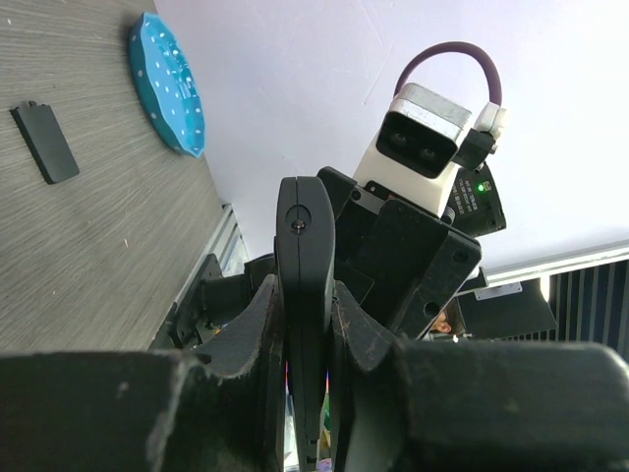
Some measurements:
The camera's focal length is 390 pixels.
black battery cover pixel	x=44, y=143
